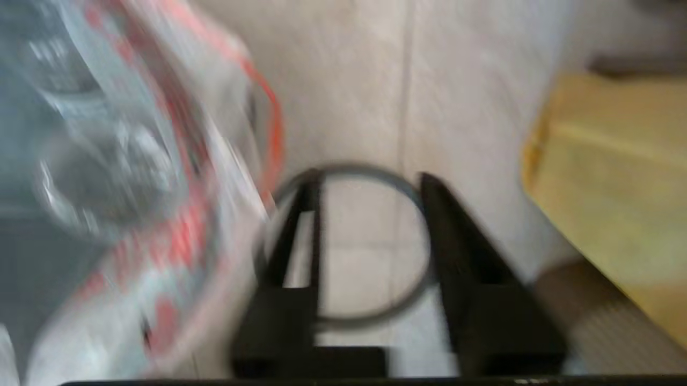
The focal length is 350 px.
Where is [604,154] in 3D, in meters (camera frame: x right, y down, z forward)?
(0.255, -0.041, 0.329)

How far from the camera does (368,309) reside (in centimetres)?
51.9

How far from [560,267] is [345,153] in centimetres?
36.0

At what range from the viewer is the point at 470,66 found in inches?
15.42

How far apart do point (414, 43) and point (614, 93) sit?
20.1 centimetres

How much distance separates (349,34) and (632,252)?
37.6 cm

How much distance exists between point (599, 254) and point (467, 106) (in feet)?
0.747

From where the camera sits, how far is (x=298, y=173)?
0.433m

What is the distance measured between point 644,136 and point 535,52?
0.158 metres

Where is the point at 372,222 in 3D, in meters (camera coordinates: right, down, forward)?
(0.038, 0.036, 0.466)

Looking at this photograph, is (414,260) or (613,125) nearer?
(613,125)

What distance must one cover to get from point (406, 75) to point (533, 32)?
15.0 cm

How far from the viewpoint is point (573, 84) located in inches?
14.52

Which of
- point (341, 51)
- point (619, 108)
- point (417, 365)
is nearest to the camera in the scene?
point (619, 108)

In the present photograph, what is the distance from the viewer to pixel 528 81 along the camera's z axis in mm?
402

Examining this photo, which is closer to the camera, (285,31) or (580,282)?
(285,31)

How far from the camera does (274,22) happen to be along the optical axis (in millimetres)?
364

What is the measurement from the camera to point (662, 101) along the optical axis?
272 mm

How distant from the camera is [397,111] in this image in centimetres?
40.8

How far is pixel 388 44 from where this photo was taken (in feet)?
1.239

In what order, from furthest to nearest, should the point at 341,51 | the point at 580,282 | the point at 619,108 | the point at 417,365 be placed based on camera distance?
1. the point at 417,365
2. the point at 580,282
3. the point at 341,51
4. the point at 619,108

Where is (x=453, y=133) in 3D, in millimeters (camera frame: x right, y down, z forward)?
(135, -78, 422)

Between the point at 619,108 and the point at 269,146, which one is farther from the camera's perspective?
the point at 269,146
